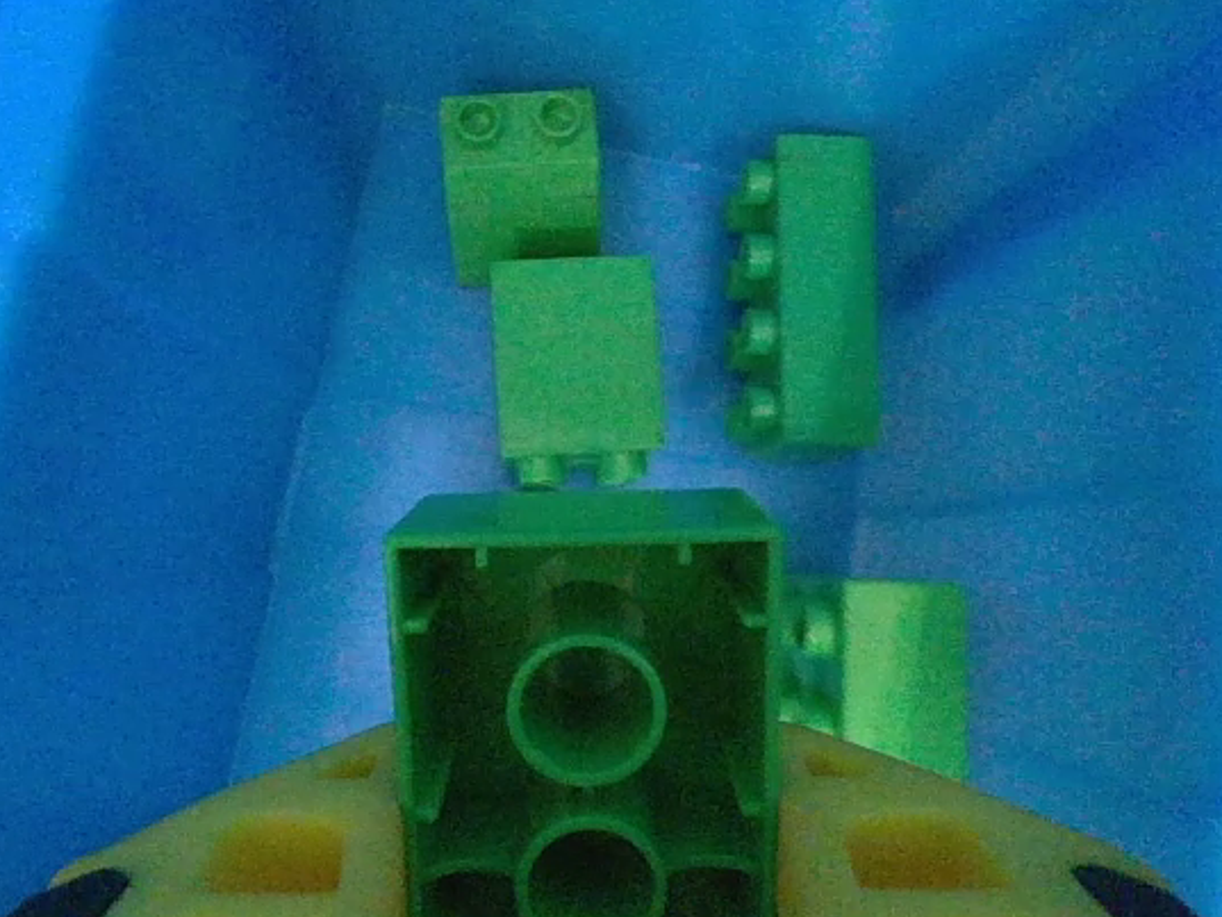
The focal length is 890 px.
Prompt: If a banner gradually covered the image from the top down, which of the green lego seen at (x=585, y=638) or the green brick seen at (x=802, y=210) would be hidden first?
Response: The green brick

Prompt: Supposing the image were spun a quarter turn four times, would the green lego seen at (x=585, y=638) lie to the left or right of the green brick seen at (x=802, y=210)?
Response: Left

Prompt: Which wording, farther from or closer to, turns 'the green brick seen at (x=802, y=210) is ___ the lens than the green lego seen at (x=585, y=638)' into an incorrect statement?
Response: Closer to

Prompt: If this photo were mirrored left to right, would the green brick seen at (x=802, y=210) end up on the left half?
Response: Yes

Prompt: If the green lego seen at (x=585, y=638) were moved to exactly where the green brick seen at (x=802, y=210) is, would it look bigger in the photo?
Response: No

